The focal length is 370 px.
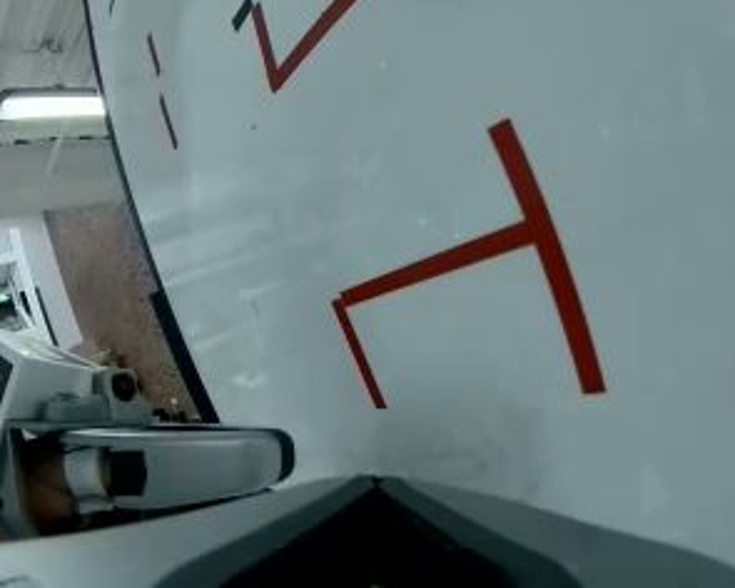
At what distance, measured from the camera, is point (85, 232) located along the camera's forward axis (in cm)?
465.0

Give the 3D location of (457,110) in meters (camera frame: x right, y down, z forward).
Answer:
(0.038, -0.079, 0.150)

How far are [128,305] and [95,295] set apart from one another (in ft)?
2.775

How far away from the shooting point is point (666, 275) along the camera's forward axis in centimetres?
11.5

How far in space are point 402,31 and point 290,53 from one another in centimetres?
8.4

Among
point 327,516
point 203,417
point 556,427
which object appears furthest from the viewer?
point 203,417

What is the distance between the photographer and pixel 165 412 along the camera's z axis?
4452 mm

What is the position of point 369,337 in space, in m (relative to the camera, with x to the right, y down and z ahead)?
(0.001, 0.027, 0.235)

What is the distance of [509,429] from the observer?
0.184 m

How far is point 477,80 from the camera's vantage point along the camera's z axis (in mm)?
139

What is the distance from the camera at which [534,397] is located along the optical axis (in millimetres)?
169

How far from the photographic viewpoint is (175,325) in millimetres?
507

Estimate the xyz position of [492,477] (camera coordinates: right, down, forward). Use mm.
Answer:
(73, 108, 203)

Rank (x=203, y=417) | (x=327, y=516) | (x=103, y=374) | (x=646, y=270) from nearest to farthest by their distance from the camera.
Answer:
(x=327, y=516)
(x=646, y=270)
(x=103, y=374)
(x=203, y=417)

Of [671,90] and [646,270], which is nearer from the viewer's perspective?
[671,90]

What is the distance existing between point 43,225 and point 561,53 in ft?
23.245

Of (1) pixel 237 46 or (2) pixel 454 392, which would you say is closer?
(2) pixel 454 392

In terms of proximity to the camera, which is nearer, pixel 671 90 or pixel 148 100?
pixel 671 90

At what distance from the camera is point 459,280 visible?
0.178 meters

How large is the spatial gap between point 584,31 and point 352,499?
0.563ft

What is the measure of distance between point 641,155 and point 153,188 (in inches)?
19.07

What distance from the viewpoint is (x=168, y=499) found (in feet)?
0.471

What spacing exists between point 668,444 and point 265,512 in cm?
16.1
